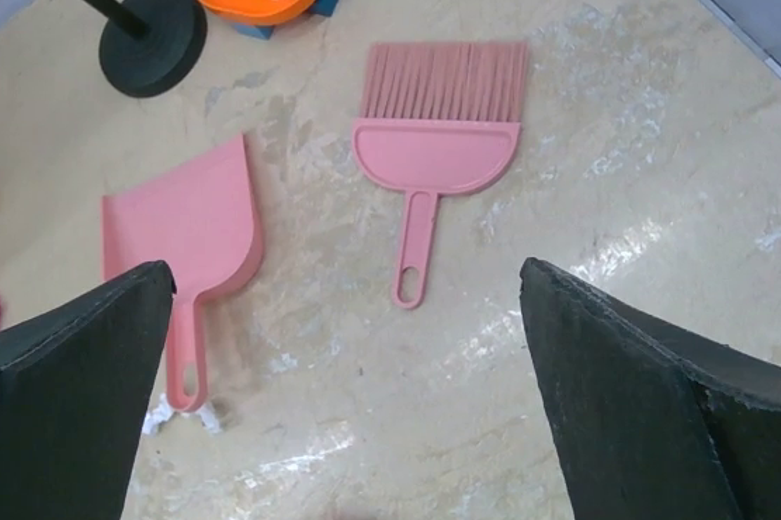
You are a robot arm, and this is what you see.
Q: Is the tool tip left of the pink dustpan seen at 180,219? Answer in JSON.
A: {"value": false}
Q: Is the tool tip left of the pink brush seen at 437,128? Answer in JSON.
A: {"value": true}
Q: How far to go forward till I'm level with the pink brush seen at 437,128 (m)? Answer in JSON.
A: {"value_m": 0.249}
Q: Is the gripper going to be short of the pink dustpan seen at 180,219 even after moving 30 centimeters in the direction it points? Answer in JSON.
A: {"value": false}
